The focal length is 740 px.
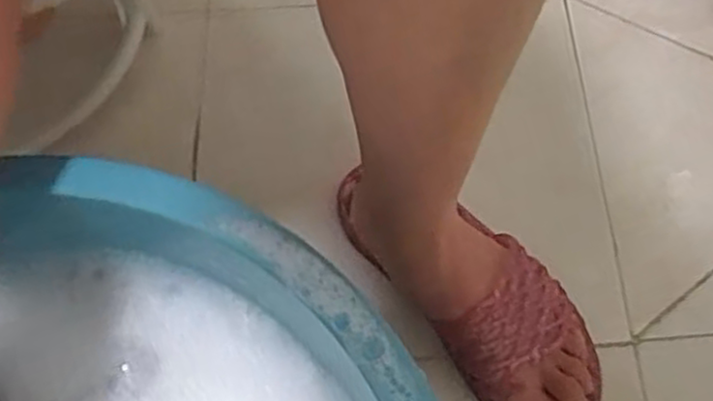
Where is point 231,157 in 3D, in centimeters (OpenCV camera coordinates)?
(-9.2, -3.3, 56.8)

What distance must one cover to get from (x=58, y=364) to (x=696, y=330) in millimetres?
381

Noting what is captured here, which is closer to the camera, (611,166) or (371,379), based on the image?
(371,379)

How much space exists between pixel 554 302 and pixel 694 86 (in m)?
0.221

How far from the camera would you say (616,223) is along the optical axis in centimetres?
51.3

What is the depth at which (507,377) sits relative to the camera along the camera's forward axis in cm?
44.7

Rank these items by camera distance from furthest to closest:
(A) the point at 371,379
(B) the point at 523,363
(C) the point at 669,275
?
(C) the point at 669,275
(B) the point at 523,363
(A) the point at 371,379

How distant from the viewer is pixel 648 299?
1.587 ft

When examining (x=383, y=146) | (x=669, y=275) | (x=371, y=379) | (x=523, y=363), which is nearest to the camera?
(x=371, y=379)

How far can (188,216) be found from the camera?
0.326m

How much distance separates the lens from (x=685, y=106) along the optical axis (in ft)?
1.779

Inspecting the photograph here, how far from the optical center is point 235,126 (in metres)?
0.573

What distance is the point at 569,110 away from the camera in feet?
1.838

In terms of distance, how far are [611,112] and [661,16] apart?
0.099 meters

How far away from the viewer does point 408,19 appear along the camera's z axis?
0.264m

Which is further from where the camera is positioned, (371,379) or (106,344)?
(106,344)

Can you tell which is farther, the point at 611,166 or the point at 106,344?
the point at 611,166

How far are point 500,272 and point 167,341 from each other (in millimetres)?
196

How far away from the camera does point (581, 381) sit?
44.7 centimetres

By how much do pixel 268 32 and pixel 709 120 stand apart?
0.350 metres

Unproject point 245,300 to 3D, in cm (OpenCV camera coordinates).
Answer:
(-5.3, 4.8, 36.7)

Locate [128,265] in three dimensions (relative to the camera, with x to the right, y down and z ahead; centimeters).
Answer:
(-11.3, 3.2, 38.8)

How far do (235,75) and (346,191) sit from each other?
138 millimetres
